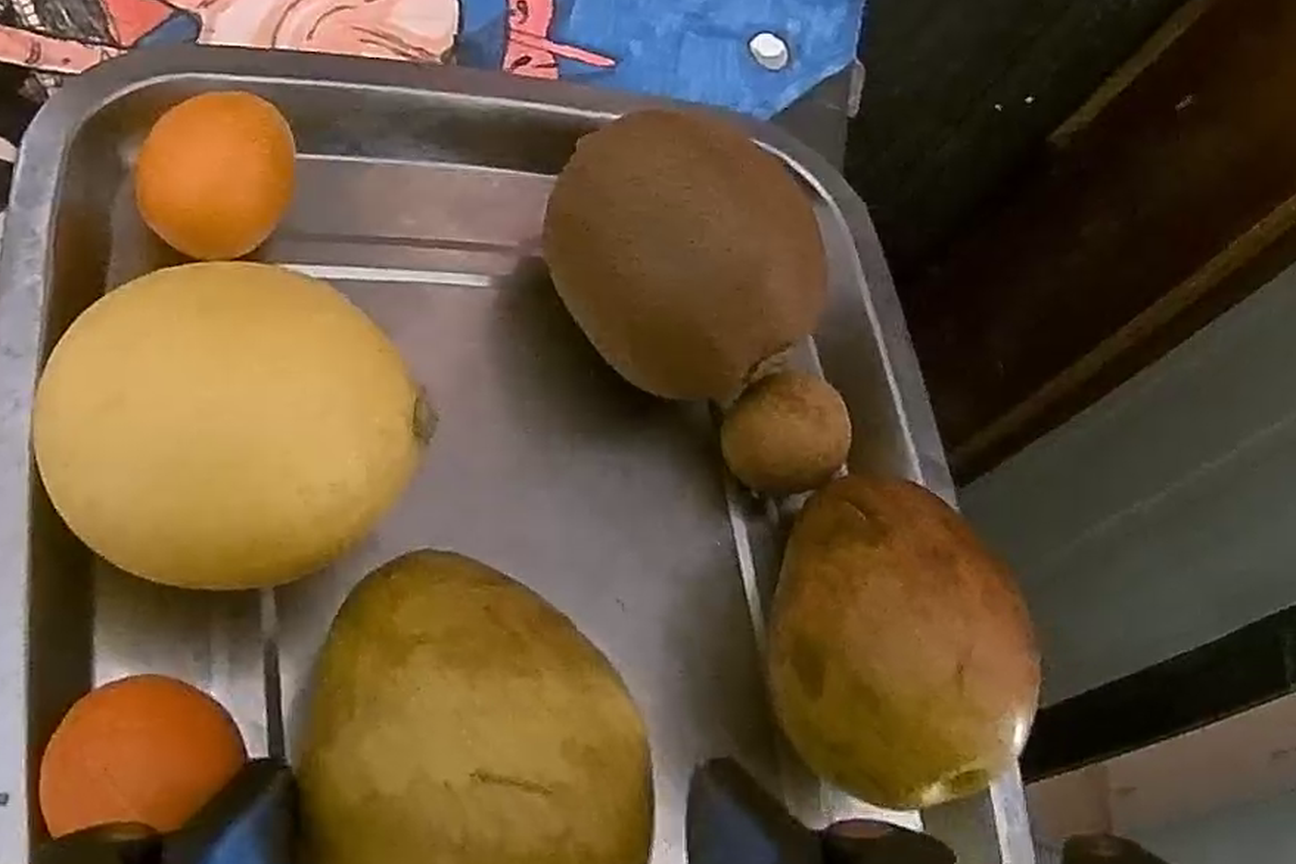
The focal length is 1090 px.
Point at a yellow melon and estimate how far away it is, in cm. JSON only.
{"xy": [226, 423], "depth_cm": 15.8}
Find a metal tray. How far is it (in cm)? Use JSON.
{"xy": [14, 438], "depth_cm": 17.8}
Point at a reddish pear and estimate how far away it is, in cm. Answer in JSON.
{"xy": [903, 636], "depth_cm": 17.8}
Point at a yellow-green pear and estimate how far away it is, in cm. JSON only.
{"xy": [482, 768], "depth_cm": 14.1}
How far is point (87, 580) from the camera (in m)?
0.183
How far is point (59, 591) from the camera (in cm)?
17.5
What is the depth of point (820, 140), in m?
0.278
